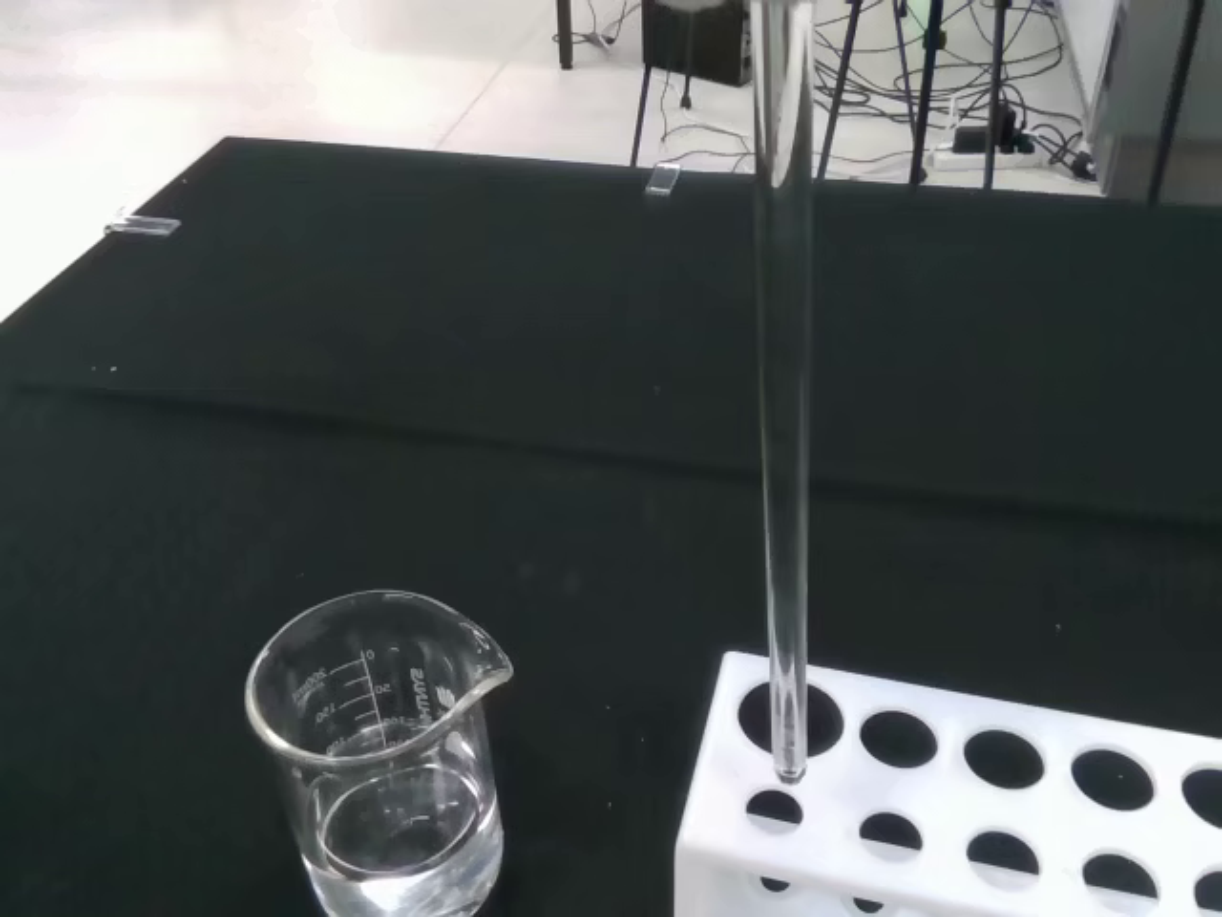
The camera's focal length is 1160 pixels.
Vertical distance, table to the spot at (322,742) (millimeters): 47
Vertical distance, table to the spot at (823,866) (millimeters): 89
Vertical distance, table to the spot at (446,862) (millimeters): 35
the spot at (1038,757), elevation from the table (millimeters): 86
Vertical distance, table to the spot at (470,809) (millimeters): 42
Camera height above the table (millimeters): 360
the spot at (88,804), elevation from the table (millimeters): 0
